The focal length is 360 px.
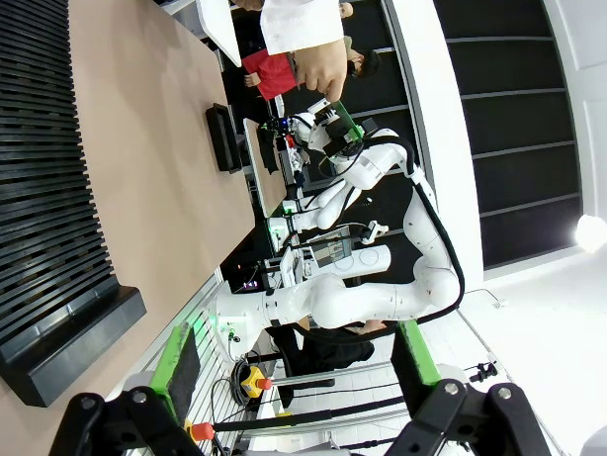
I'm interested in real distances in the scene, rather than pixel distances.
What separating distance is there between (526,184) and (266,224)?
4.583 meters

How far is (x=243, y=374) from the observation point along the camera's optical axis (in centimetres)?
109.3

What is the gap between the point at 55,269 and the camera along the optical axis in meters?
0.252

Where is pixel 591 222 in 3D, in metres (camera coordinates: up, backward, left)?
(0.056, -2.364, -2.469)

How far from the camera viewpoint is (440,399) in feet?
0.319

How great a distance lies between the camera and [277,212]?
260.3 cm

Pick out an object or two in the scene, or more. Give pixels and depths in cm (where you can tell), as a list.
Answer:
- PCB (345, 113)
- rack (42, 186): 25.2 cm

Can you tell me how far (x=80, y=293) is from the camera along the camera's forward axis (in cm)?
27.9

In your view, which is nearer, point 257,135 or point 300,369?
point 257,135

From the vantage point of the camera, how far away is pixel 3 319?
182mm

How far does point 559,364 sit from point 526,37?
178.90 inches

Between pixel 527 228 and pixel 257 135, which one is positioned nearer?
pixel 257 135

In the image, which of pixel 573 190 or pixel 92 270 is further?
pixel 573 190

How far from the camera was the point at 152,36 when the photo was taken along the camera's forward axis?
577 millimetres

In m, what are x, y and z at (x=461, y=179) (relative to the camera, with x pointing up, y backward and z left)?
(0.677, -4.645, -2.198)

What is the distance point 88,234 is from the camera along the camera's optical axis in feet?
1.026

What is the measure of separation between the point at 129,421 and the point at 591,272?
596.3 cm

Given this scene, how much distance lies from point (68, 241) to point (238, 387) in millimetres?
904
